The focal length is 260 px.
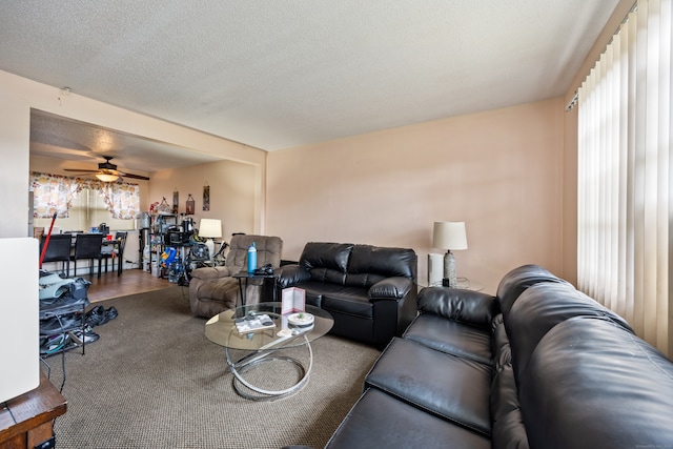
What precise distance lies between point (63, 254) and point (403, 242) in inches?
232

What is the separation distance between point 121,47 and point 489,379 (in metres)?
3.24

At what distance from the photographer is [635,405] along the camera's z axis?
528 mm

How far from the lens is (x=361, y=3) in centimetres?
155

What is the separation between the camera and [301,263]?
3586mm

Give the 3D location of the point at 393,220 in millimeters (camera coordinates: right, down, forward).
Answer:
(783, -57, 3615)

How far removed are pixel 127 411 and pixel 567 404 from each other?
87.9 inches

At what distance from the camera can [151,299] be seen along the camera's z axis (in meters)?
3.94

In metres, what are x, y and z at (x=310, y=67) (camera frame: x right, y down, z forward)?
(-0.22, -1.31, 2.21)

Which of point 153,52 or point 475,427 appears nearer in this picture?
point 475,427

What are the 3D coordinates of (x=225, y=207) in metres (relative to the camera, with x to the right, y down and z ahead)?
(-2.31, -0.35, 5.50)

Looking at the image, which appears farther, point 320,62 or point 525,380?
point 320,62

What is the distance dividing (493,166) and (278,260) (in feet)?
9.58

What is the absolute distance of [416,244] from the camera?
346 cm

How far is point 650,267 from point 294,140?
398cm

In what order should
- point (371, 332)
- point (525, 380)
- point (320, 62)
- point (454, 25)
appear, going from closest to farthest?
point (525, 380) → point (454, 25) → point (320, 62) → point (371, 332)

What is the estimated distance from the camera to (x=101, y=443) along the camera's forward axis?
55.7 inches

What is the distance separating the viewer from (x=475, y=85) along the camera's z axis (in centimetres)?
248

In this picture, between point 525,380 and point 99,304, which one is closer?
point 525,380

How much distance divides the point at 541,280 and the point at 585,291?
76cm

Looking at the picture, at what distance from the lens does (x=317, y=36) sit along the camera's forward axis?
6.00ft

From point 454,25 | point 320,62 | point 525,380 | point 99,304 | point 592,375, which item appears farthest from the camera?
point 99,304

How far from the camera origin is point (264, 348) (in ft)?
5.60
